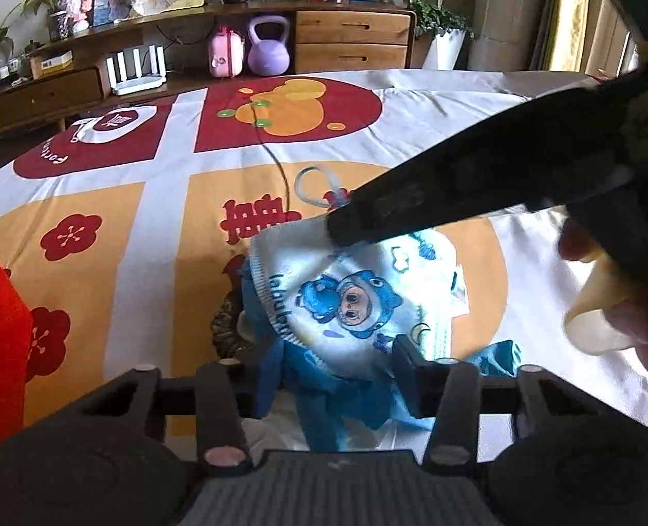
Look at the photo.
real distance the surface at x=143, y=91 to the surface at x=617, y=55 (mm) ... 2180
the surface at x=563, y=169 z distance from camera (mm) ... 69
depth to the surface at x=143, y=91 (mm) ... 1434
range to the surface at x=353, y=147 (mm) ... 343
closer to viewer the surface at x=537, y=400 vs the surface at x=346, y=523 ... surface at x=346, y=523
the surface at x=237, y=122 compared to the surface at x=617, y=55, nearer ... surface at x=237, y=122
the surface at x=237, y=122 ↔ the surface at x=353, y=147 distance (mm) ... 131
